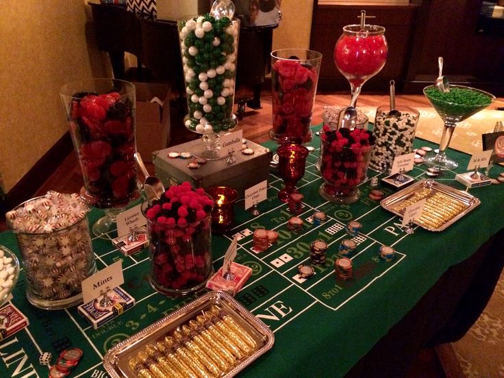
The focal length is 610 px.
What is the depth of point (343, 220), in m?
1.40
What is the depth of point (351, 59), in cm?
166.1
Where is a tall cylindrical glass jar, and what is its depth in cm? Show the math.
Pixel: (54, 248)
Edge pixels: (48, 192), (59, 308)
Apparent size = sqrt((59 - 48)^2 + (308 - 192)^2) = 117 px
True size: about 20.8 cm
Depth = focal length * true size / apparent size = 610 * 20.8 / 117 = 108.4 cm
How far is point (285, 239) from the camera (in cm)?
132.3
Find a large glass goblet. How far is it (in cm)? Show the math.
Pixel: (104, 144)
Edge pixels: (96, 79), (112, 230)
Apparent size = sqrt((112 - 96)^2 + (230 - 79)^2) = 152 px
True size: about 30.6 cm
Depth = focal length * true size / apparent size = 610 * 30.6 / 152 = 122.8 cm
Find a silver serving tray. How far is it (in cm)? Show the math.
Pixel: (181, 318)
Edge pixels: (105, 355), (259, 320)
Apparent size = sqrt((259 - 105)^2 + (355 - 320)^2) = 158 px
True size: about 28.1 cm
Depth = focal length * true size / apparent size = 610 * 28.1 / 158 = 108.5 cm
